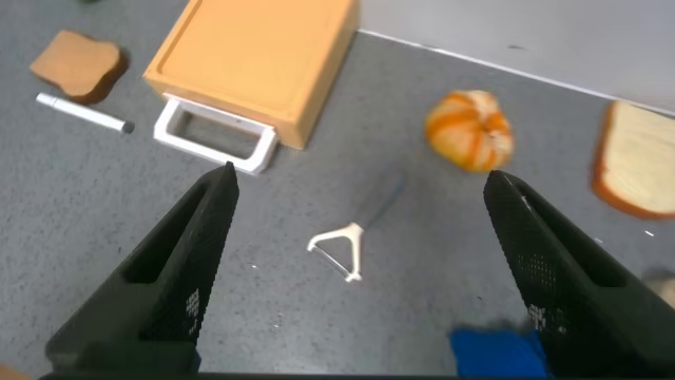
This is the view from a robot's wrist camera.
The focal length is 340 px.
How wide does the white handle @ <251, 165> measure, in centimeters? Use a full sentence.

The real width of the white handle @ <251, 165> is roughly 6.0 cm.

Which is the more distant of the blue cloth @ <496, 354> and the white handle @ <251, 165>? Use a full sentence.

Checking the blue cloth @ <496, 354> against the white handle @ <251, 165>, the farther from the camera turns out to be the white handle.

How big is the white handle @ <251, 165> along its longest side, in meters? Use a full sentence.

End to end, the white handle @ <251, 165> spans about 0.150 m.

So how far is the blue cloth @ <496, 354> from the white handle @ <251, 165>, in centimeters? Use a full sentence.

In the real scene, the blue cloth @ <496, 354> and the white handle @ <251, 165> are separated by 31.8 cm, point to point.

